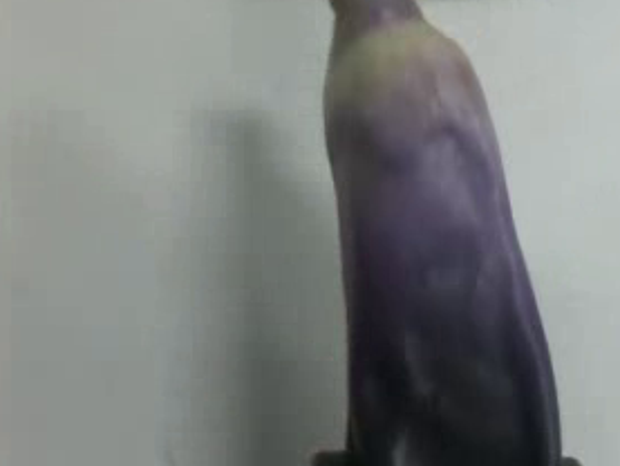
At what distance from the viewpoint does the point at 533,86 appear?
0.26 m

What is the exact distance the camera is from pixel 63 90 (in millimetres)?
253

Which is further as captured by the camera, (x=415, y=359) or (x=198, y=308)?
(x=198, y=308)

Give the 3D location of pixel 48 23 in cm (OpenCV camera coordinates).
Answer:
(-4.9, -4.0, 25.5)

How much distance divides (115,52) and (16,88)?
2.0cm

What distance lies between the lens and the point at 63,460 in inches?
9.46

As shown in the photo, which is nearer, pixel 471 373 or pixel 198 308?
pixel 471 373

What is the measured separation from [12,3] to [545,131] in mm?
103

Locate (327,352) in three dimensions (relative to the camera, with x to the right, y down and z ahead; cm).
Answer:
(0.3, 2.2, 24.7)

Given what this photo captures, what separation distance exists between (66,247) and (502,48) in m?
0.09

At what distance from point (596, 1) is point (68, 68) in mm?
100

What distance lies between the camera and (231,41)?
0.26 metres

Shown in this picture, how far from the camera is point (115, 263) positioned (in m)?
0.25

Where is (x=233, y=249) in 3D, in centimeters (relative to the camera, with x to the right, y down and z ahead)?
(-1.4, 0.3, 24.9)

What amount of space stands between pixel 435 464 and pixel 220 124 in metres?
0.11

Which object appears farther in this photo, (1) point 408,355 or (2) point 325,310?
(2) point 325,310

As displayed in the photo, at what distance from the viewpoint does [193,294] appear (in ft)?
0.81

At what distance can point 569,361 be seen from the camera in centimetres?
24.9

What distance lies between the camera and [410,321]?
16.3 cm

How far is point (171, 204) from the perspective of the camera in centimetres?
25.0
